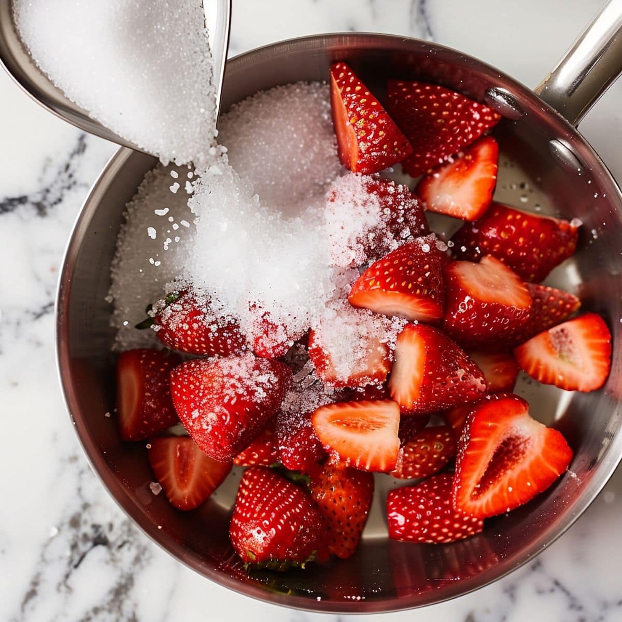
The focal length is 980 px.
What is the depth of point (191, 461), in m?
0.318
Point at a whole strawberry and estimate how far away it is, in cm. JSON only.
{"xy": [276, 522], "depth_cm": 29.9}
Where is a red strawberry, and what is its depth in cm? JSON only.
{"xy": [517, 240], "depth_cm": 31.5}
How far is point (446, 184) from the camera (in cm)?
31.8
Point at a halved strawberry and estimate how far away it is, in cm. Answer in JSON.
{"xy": [505, 457], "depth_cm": 30.7}
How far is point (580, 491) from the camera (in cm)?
30.0
